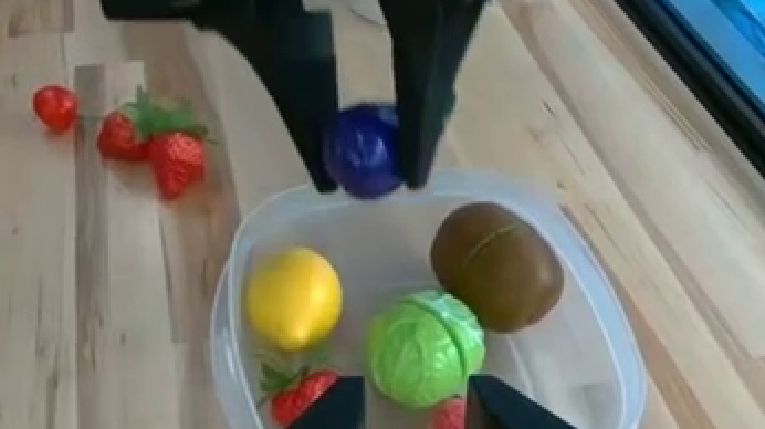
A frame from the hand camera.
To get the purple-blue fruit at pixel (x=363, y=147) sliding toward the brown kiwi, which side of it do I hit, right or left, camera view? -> Left
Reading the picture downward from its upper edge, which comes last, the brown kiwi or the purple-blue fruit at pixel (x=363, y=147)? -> The brown kiwi
